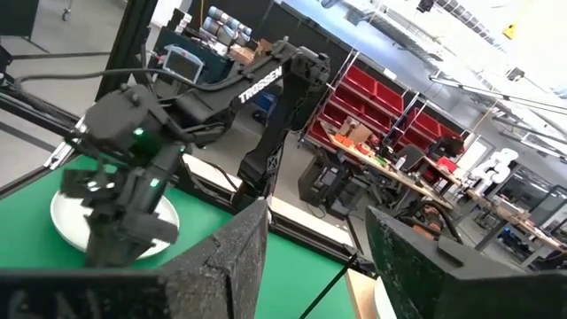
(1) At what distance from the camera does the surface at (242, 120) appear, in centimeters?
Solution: Estimated at 298 cm.
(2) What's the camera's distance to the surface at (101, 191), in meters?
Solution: I'd say 0.32 m.
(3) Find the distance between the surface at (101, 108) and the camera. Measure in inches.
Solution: The surface at (101, 108) sits about 12 in away.
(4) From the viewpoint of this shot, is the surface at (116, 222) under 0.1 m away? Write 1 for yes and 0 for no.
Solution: 0
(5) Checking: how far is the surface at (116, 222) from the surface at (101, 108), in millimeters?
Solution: Straight line: 129 mm.
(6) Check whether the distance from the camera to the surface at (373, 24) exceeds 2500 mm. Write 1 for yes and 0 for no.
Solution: 1
